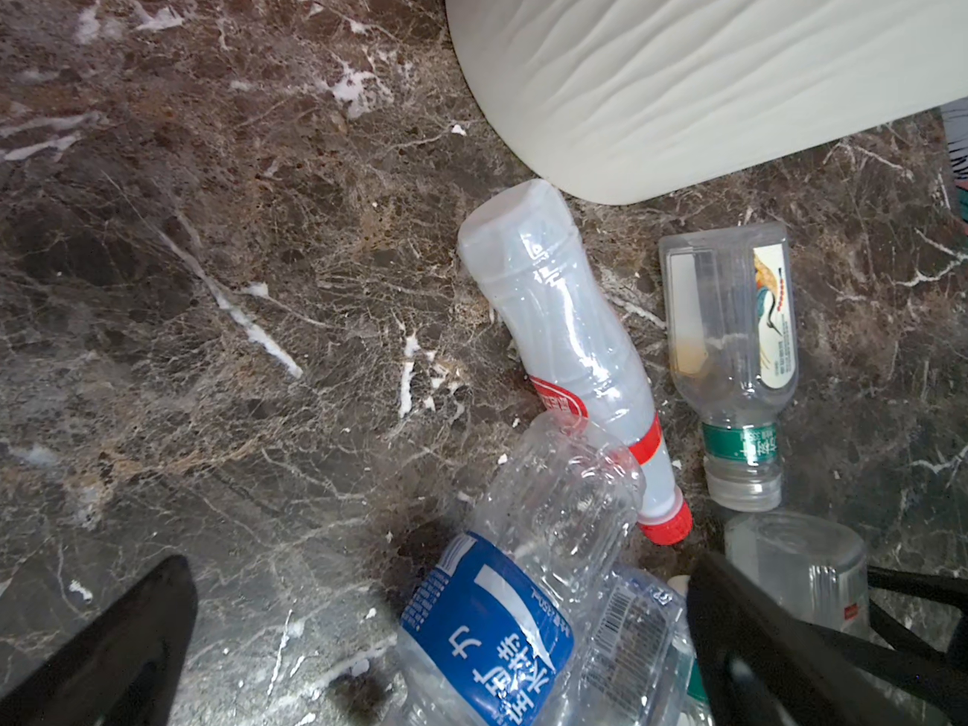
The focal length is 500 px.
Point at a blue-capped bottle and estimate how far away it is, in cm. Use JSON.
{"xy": [498, 615], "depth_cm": 19.5}
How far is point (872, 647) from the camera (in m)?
0.237
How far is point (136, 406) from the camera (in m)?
0.203
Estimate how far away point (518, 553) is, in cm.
20.7
